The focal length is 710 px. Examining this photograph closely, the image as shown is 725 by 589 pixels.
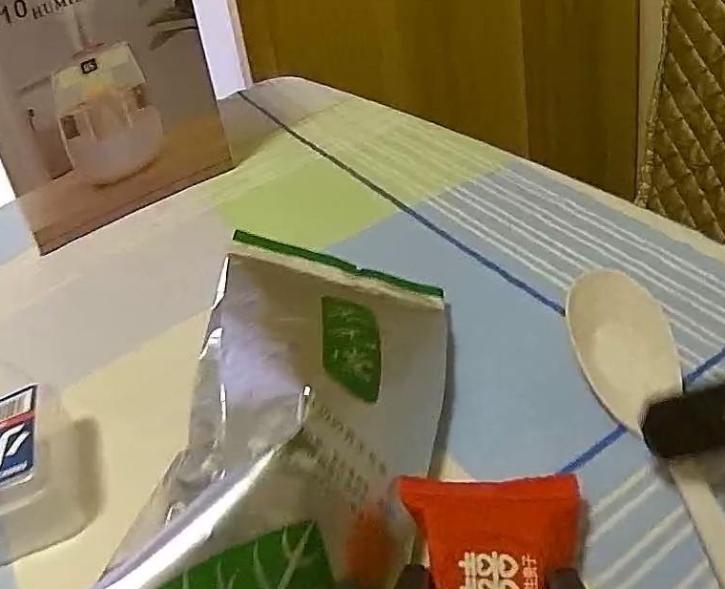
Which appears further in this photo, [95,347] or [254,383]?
[95,347]

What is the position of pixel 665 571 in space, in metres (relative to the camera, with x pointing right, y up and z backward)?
(0.079, -0.072, -0.164)

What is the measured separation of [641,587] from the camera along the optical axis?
16.2cm

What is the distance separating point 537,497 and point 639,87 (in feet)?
2.714

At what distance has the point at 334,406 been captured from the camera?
17.8 cm

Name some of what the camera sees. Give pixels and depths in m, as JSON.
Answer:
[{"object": "humidifier carton", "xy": [86, 69], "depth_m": 0.368}, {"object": "red candy packet", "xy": [500, 529], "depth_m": 0.141}]

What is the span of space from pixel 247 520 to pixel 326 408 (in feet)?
0.119

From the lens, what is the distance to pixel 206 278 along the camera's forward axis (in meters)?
0.336

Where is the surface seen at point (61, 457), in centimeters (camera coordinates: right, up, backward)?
(-10.4, -5.1, -22.2)

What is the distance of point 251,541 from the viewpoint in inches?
5.88

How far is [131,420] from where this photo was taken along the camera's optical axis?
262 mm

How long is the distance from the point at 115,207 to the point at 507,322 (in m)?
0.260

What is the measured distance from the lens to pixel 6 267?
1.332 ft

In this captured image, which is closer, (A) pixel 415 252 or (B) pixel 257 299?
(B) pixel 257 299

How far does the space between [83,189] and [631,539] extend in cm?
35.2

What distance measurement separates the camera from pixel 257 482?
15.8cm

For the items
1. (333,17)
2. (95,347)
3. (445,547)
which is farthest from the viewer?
(333,17)

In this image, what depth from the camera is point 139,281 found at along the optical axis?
0.348 meters
